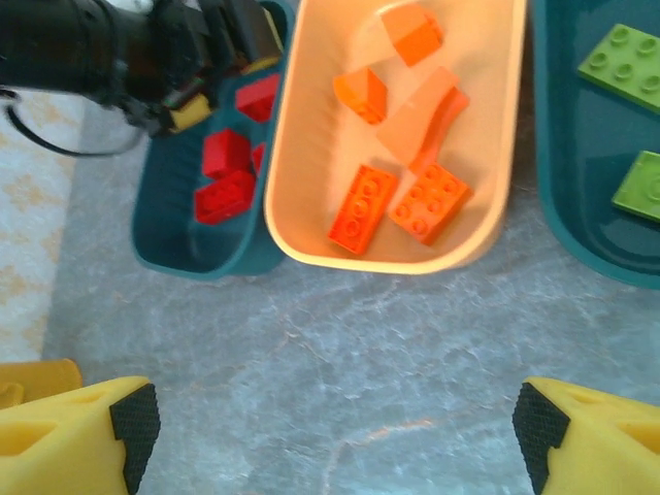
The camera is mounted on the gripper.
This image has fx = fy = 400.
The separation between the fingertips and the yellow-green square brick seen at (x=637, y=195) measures 213 mm.
